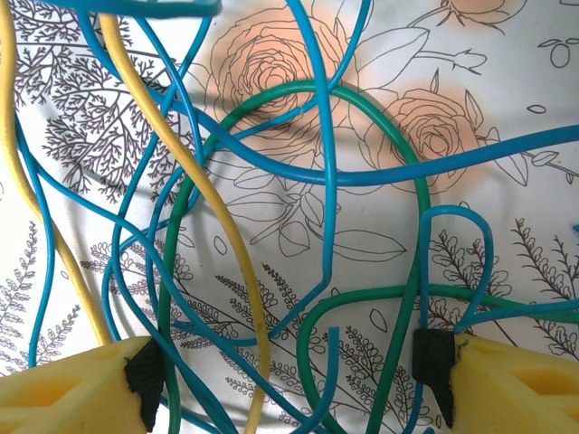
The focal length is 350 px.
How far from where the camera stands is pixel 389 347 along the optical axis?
0.10 m

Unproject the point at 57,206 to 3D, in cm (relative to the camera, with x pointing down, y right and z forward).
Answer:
(-0.3, -6.9, 10.3)

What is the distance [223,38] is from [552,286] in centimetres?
10.7

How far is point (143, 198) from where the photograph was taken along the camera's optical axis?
0.10m

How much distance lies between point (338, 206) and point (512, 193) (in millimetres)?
44

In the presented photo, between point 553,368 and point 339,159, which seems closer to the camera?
point 553,368

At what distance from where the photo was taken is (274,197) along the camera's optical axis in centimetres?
9.6

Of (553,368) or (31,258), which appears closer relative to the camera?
(553,368)

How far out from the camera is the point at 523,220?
0.292ft

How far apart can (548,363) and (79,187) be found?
12.4 centimetres

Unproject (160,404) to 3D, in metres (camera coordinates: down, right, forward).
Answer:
(0.056, -0.039, 0.104)

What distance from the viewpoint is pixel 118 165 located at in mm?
100

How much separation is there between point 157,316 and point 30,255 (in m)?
0.04

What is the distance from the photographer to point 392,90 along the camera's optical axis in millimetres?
90

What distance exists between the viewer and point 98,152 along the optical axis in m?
0.10

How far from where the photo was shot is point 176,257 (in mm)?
100

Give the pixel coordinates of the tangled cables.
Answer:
(332, 181)
